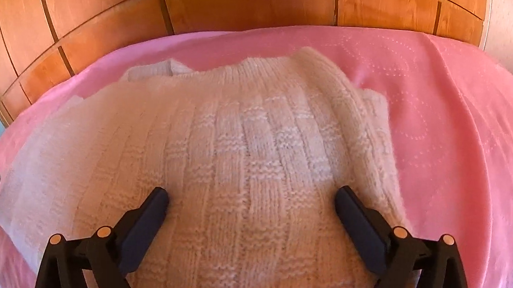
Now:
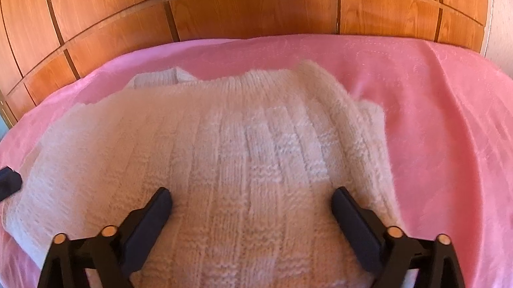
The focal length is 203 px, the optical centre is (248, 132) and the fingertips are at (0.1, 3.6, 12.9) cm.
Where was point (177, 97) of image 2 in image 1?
[172, 89]
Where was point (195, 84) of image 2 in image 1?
[191, 75]
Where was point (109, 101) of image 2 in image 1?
[103, 94]
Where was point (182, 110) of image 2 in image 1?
[176, 102]
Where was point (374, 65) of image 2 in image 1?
[373, 56]
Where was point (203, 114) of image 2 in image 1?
[198, 106]
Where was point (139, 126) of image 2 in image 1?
[133, 121]
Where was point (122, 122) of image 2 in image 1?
[116, 117]
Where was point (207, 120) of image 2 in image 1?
[202, 112]
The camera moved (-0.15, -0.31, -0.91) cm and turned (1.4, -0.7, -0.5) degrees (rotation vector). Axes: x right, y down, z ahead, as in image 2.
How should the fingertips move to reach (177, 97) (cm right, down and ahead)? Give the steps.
In image 1: (172, 89)
Lens distortion: small
With the camera's turn undone = (172, 89) rotated by (-1.4, 0.7, 0.5) degrees = (176, 94)
Parallax in y = 94 − 97 = -3 px, too small to triangulate
Depth by eye ≈ 16.7 cm
Right of the camera ≈ -6.1 cm
Down from the camera ≈ -3.0 cm
Offset = (right, down, depth) − fingertips = (-6.1, -3.0, 16.7) − (0.1, 3.6, 12.9) = (-6.2, -6.6, 3.8) cm
Between the fingers? no
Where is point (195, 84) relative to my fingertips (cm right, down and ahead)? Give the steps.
In image 1: (191, 75)
Lens distortion: small
With the camera's turn undone = (191, 75) rotated by (-1.4, 0.7, 0.5) degrees = (195, 80)
Parallax in y = 80 − 84 = -4 px, too small to triangulate
Depth by eye ≈ 18.0 cm
Right of the camera ≈ -4.9 cm
Down from the camera ≈ -4.4 cm
Offset = (right, down, depth) − fingertips = (-4.9, -4.4, 18.0) − (0.1, 3.6, 12.9) = (-5.0, -8.0, 5.1) cm
Between the fingers? no
